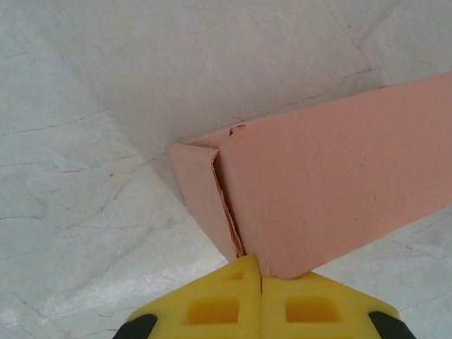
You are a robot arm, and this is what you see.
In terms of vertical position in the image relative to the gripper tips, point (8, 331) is further down.
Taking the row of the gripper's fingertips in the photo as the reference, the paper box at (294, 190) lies above it.
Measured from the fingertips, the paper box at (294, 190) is 2.8 cm away.
